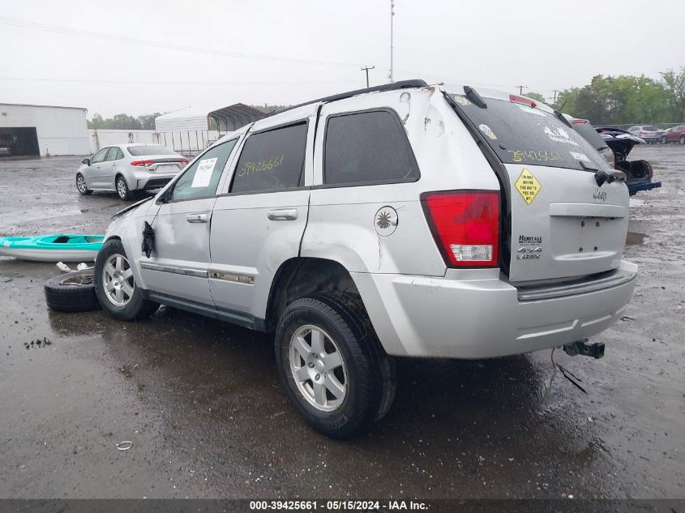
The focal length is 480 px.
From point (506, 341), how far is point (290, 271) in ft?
4.64

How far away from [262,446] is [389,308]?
3.64ft

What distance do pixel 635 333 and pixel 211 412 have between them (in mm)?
3620

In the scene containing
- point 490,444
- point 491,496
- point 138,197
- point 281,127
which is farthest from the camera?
point 138,197

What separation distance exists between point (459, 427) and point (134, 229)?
3.32 metres

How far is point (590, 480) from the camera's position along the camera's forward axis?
8.08 ft

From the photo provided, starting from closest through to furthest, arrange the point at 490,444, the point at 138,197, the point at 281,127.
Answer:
the point at 490,444
the point at 281,127
the point at 138,197

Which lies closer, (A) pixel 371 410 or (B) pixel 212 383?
(A) pixel 371 410

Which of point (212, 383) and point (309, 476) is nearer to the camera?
point (309, 476)

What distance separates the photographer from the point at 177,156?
14148 mm

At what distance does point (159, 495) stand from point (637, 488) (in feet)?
7.74

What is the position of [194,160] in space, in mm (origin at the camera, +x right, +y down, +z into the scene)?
(-1295, -842, 4219)

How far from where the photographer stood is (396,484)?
244 cm

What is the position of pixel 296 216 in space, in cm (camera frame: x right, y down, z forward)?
(-29, -25, 299)

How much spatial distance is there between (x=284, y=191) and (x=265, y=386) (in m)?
1.40

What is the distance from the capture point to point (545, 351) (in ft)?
13.3

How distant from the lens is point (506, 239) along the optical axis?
2420 mm

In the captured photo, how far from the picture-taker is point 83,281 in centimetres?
554

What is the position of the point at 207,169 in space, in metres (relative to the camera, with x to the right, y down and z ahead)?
(-1.12, -0.72, 3.98)

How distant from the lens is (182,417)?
3.06 meters

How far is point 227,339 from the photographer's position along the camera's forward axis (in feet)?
14.3

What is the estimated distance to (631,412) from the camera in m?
3.06

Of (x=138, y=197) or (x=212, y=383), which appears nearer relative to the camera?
(x=212, y=383)
